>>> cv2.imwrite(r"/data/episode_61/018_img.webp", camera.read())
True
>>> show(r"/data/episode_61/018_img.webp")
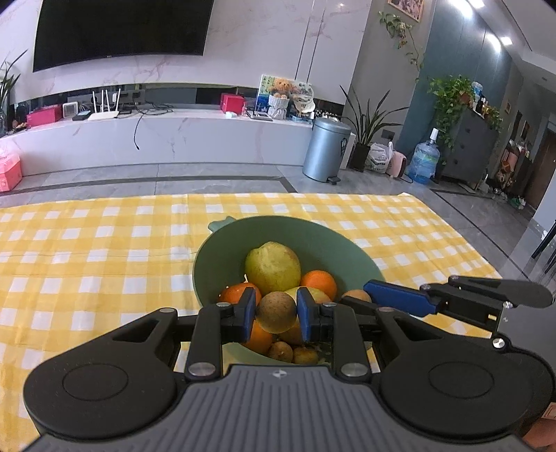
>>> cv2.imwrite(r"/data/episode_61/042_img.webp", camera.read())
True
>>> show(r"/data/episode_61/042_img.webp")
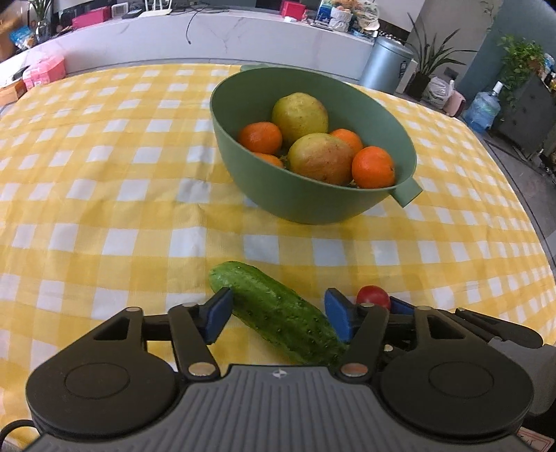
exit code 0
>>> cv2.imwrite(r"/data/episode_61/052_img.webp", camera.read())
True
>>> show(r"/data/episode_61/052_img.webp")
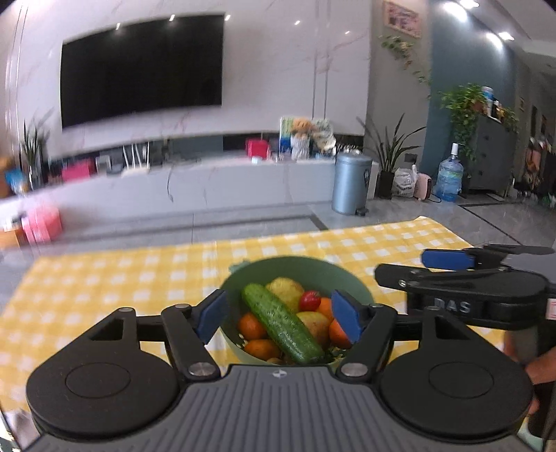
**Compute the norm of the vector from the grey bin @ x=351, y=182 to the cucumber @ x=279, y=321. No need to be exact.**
About 1.51 m.

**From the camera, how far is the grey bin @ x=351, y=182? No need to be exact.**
I'd say 1.64 m.

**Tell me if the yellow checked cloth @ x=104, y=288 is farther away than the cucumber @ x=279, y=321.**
yes

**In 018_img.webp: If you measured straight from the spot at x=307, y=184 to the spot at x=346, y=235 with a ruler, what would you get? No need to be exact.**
About 1.21 m apart.

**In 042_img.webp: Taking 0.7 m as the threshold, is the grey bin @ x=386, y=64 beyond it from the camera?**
yes

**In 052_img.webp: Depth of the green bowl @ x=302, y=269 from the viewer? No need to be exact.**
The camera is 0.38 m from the green bowl @ x=302, y=269.

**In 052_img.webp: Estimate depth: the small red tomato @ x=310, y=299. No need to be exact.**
It's roughly 0.33 m from the lens.

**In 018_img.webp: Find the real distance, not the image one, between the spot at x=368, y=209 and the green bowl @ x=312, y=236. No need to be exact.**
~0.30 m

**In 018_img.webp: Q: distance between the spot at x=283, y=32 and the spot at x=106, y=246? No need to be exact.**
I'd say 1.81 m.

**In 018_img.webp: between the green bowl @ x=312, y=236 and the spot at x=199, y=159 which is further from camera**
The spot at x=199, y=159 is further.

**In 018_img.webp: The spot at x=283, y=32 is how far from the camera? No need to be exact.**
It's about 1.41 m away.

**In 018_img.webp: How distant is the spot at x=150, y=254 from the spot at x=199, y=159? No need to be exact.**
~1.37 m

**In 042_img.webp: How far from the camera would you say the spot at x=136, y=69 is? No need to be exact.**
It's 0.36 m away.

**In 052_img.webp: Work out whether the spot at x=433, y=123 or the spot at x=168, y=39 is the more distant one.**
Farther: the spot at x=433, y=123

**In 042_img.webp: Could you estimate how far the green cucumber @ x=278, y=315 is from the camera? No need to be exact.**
0.14 m, roughly.

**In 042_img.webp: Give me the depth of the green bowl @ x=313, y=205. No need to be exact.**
Close to 0.19 m.

